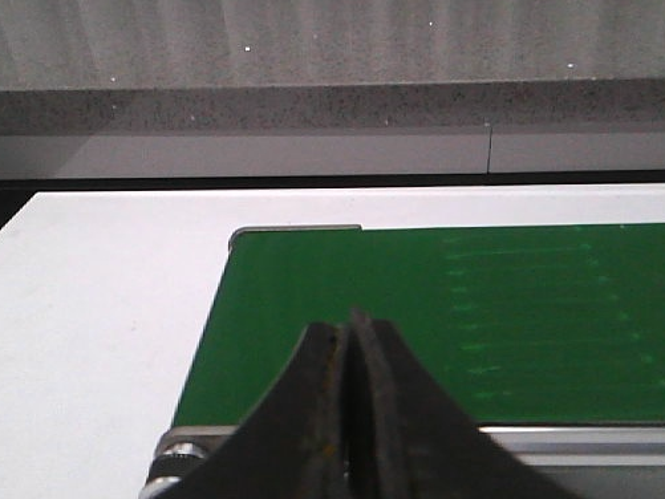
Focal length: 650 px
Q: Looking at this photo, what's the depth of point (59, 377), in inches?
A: 15.9 in
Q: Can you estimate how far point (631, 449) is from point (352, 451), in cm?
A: 19.7 cm
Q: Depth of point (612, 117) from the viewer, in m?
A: 0.537 m
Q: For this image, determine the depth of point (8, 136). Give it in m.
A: 0.596 m
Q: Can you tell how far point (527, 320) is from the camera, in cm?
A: 32.0 cm
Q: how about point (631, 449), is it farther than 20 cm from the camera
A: yep
